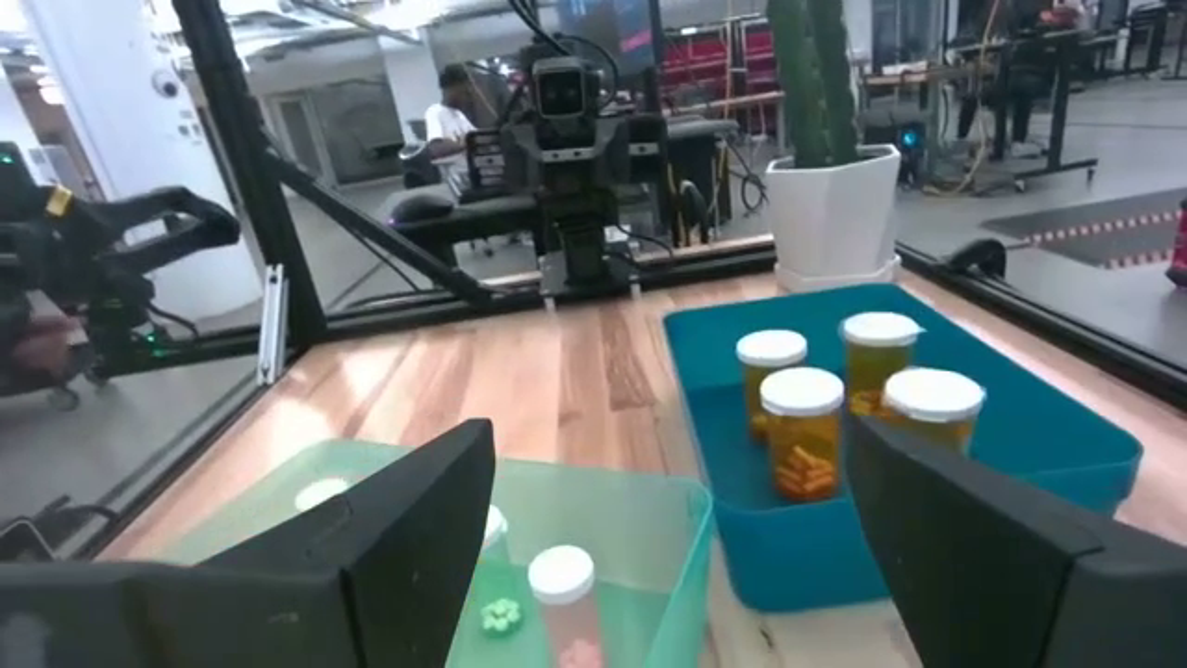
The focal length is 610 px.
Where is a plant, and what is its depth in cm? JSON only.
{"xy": [809, 36], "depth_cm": 59.5}
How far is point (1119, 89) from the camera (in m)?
4.981
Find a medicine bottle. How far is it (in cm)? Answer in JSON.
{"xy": [802, 390], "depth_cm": 33.7}
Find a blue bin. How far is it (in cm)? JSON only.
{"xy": [802, 565], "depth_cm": 26.7}
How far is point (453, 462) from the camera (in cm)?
9.1
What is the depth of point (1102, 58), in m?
4.771
